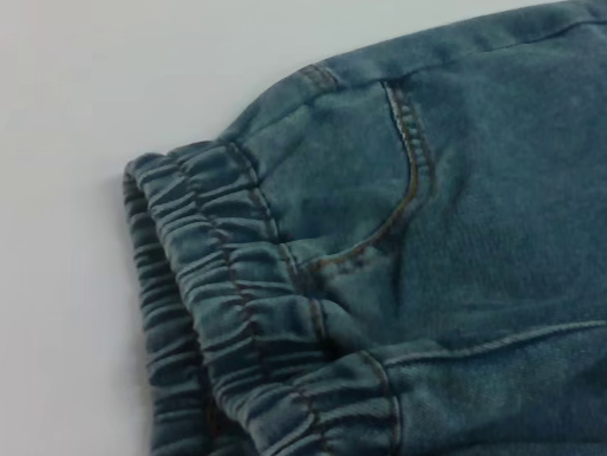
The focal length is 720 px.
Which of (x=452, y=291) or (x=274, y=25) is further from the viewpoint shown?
(x=274, y=25)

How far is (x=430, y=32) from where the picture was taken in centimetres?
35.4

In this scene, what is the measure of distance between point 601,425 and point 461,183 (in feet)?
0.359

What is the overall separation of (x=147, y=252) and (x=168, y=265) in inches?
0.40

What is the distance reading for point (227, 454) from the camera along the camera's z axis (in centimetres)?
23.7

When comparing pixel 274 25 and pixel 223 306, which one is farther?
pixel 274 25

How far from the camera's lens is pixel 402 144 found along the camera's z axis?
31.3 cm

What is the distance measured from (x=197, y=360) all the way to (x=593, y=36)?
25.6cm

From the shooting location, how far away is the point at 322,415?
0.763 feet

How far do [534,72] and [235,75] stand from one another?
14.2cm

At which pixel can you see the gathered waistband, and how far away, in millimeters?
(249,338), 249 millimeters

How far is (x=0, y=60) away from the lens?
32.6 cm

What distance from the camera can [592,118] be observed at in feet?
1.086

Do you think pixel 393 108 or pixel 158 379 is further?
pixel 393 108

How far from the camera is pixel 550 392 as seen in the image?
0.250 meters

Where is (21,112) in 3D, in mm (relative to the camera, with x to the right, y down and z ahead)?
(-120, -49, 311)

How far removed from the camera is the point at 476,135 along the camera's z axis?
1.049ft

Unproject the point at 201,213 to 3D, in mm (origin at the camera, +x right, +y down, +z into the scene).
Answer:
(-40, -6, 279)
